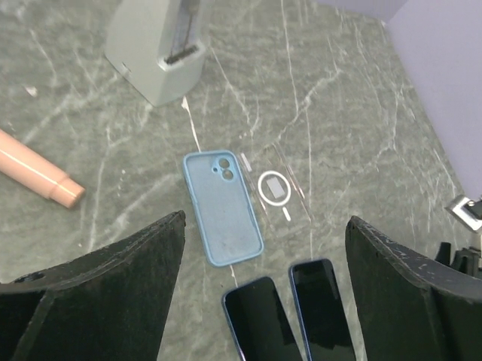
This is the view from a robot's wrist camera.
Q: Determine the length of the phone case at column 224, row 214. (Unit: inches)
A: Approx. 6.1 inches
